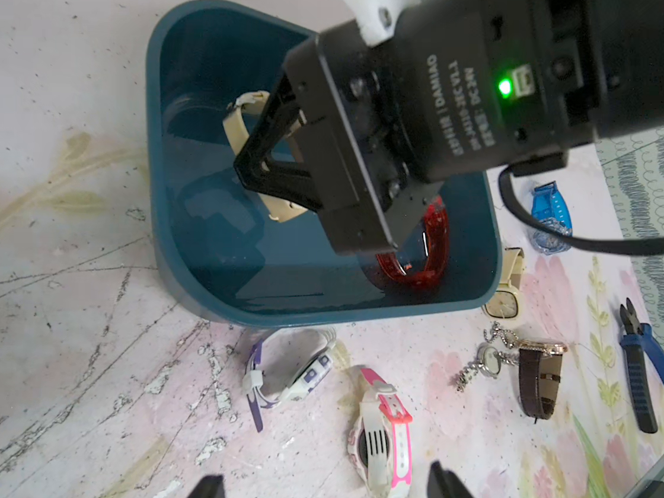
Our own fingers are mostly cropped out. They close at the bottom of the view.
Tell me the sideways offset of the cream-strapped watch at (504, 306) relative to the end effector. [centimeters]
16.0 right
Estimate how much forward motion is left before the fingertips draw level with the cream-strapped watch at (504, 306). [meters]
0.247
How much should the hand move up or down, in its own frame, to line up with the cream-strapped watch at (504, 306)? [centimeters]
10.2 down
